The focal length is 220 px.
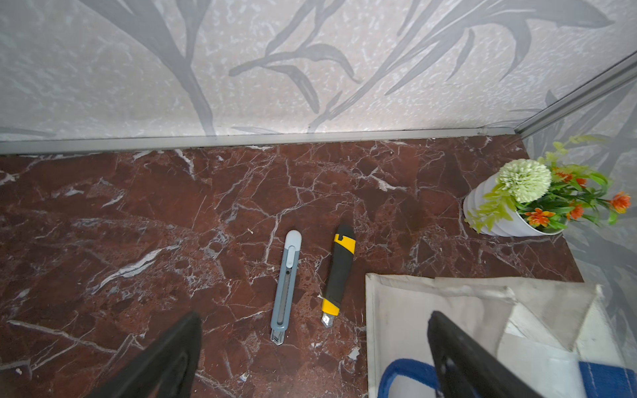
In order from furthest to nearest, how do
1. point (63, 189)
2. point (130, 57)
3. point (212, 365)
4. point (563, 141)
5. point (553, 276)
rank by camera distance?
1. point (563, 141)
2. point (553, 276)
3. point (63, 189)
4. point (212, 365)
5. point (130, 57)

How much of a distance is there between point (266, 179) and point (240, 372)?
0.954ft

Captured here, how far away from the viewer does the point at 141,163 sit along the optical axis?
1.263ft

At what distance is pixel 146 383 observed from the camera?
65mm

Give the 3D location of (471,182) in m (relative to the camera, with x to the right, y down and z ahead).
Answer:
(0.356, -0.035, 0.520)

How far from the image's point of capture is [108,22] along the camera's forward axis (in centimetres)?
24.3

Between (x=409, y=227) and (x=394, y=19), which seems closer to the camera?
(x=394, y=19)

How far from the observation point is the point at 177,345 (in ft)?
0.26

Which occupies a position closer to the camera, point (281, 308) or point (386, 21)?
point (386, 21)

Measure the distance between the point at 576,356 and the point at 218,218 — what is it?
1.544ft

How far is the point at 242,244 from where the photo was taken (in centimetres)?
38.0

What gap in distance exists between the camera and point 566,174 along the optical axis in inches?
13.63

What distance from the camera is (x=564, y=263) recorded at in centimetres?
51.0

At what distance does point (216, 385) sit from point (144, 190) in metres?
0.31

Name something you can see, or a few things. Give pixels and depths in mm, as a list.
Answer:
- stubbier yellow knife (339, 271): 385 mm
- slim grey knife (287, 285): 370 mm

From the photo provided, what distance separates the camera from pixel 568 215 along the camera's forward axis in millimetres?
360

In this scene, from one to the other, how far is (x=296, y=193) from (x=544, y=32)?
1.572 feet

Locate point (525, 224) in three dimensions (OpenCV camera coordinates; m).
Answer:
(0.346, 0.039, 0.374)
